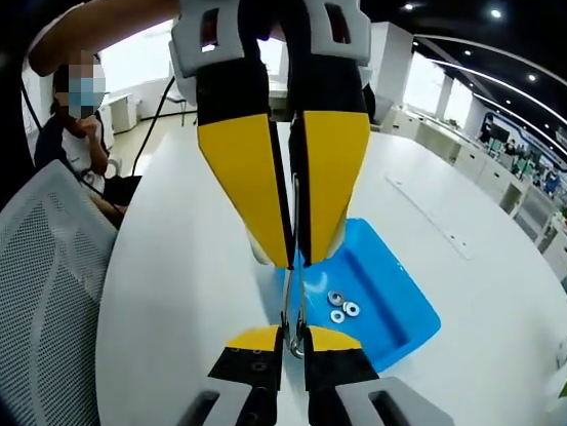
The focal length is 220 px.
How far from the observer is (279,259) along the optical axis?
0.215 feet

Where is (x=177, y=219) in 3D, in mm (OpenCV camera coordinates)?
(-162, 7, 305)

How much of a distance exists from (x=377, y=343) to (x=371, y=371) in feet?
0.53

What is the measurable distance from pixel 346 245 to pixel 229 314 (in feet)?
0.56

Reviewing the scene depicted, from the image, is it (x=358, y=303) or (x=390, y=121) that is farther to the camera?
(x=390, y=121)

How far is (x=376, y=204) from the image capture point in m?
0.40

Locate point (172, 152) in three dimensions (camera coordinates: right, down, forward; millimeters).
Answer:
(-294, -164, 509)

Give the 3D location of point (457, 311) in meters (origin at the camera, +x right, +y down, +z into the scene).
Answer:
(0.246, 0.135, 0.209)

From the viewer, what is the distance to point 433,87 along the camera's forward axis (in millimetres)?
3575

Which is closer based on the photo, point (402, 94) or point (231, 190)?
point (231, 190)

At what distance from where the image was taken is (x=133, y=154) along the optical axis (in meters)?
2.22

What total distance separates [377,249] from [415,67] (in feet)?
17.11

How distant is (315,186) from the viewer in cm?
6.1

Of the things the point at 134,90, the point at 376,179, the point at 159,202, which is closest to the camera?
the point at 159,202

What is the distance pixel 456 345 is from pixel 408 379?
9.3 centimetres

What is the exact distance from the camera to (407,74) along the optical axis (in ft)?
10.49

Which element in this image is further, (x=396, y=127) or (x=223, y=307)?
(x=396, y=127)

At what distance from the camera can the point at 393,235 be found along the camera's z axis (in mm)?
327

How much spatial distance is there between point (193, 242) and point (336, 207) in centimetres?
25.3

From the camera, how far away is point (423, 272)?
10.47 inches

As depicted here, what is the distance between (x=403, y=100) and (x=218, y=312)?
4.91 m

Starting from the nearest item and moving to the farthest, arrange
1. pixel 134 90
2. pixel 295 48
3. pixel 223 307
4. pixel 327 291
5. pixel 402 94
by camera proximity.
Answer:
pixel 295 48 < pixel 223 307 < pixel 327 291 < pixel 134 90 < pixel 402 94

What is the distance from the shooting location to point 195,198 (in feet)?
1.15
